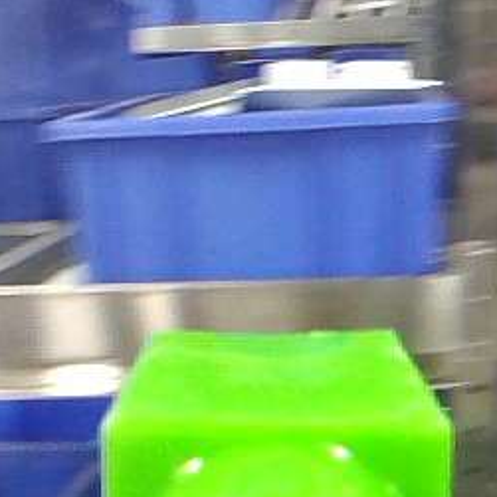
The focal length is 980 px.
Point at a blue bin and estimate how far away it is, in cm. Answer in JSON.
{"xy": [276, 195], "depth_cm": 87.1}
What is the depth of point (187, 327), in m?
0.900
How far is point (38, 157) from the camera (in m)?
1.407
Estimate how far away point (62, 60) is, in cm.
141.1
